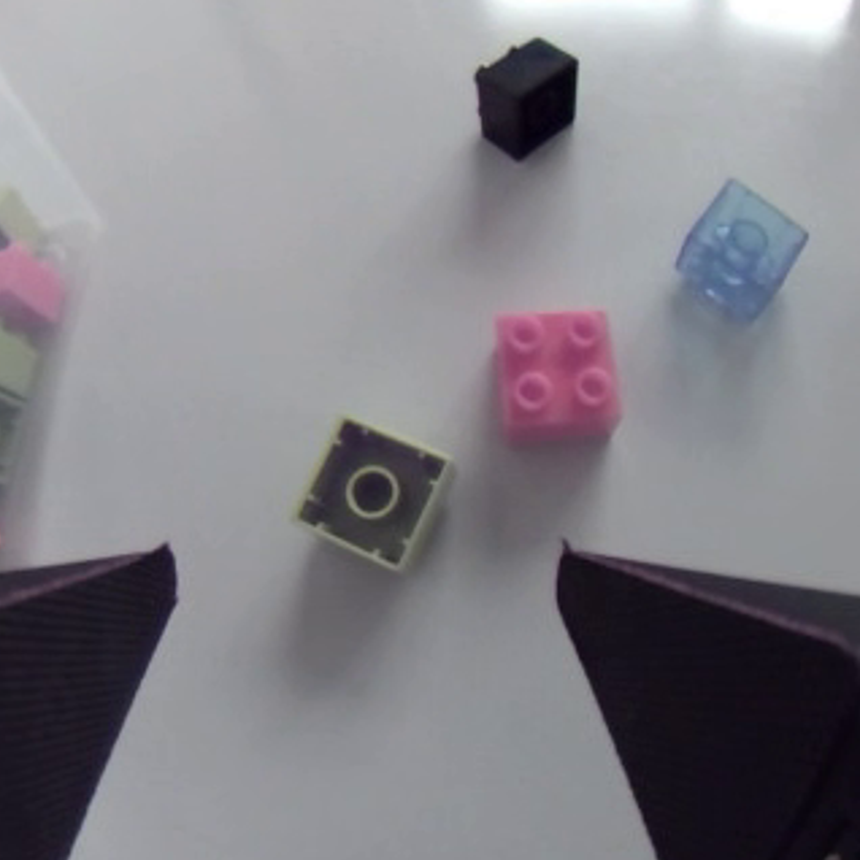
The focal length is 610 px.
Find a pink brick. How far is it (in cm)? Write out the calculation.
Location: (555, 344)
Edge pixels: (497, 378), (614, 371)
Apparent size = √((614 − 497)² + (378 − 371)²) = 117 px
Real size ≈ 3.1 cm
Distance from the camera = focal length × real size ÷ apparent size = 610 × 3.1 ÷ 117 = 16.2 cm
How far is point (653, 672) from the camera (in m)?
0.08
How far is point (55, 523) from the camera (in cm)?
19.4
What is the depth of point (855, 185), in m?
0.17
